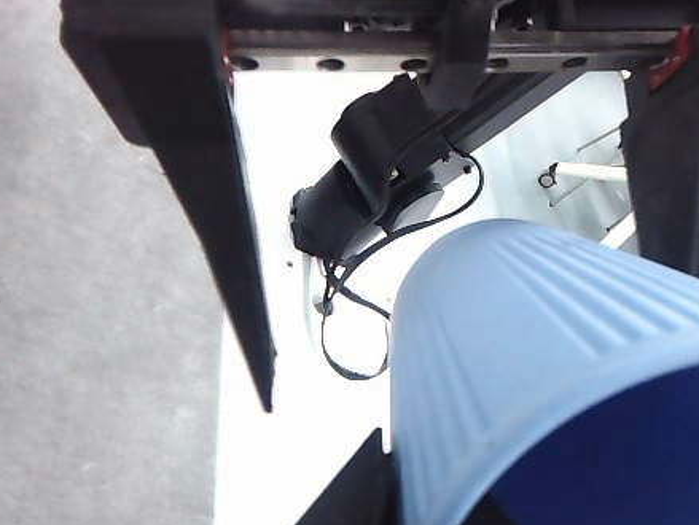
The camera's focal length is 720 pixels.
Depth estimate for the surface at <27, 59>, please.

19.0 inches

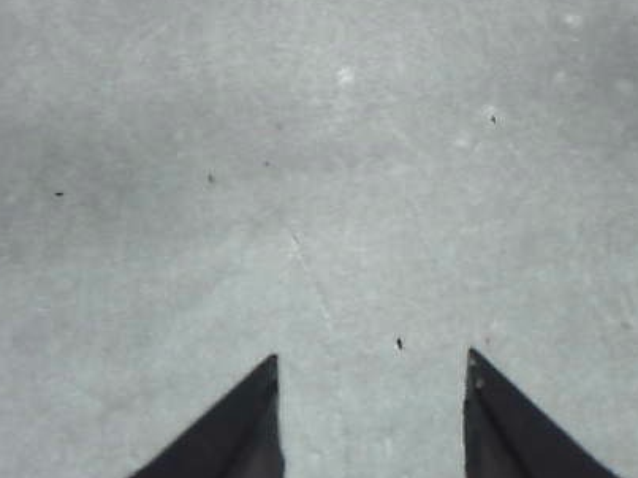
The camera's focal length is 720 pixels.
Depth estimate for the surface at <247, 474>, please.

3.8 inches

